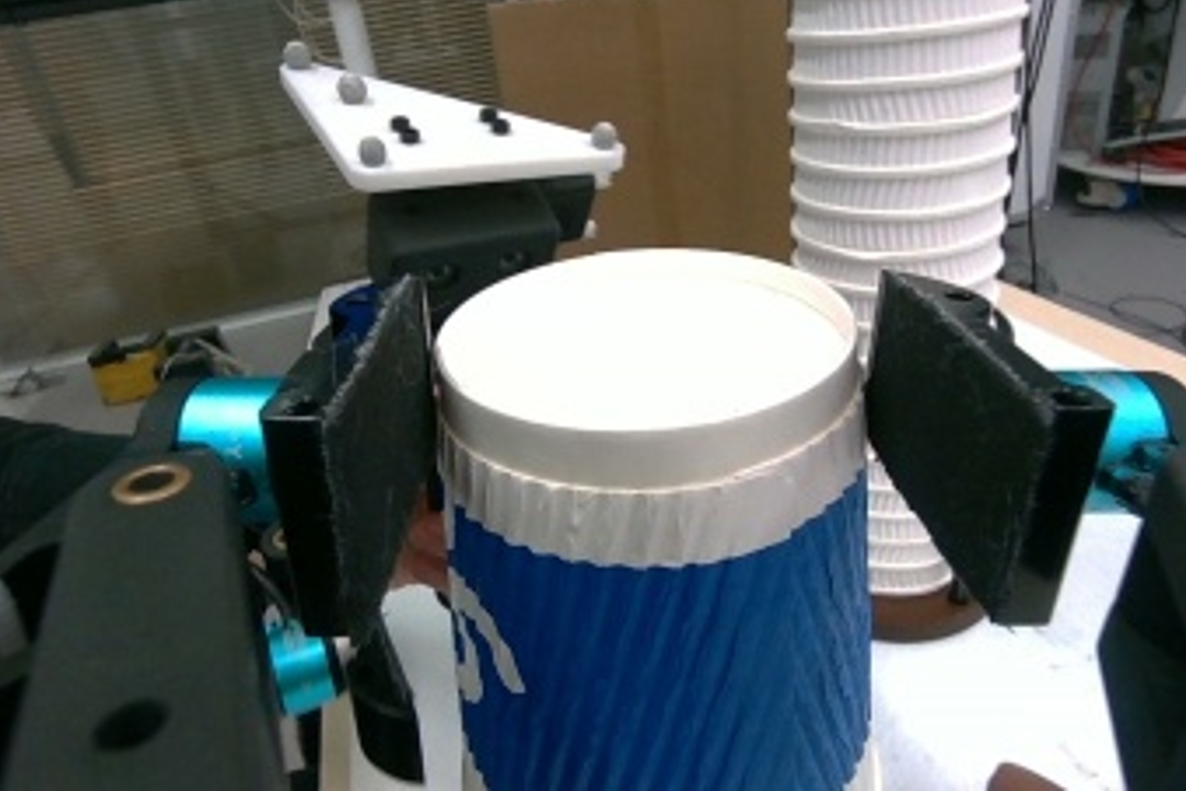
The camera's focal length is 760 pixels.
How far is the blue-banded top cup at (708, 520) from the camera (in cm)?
9.4
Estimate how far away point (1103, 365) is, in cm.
50.6
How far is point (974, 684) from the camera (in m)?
0.31
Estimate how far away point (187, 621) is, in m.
0.05
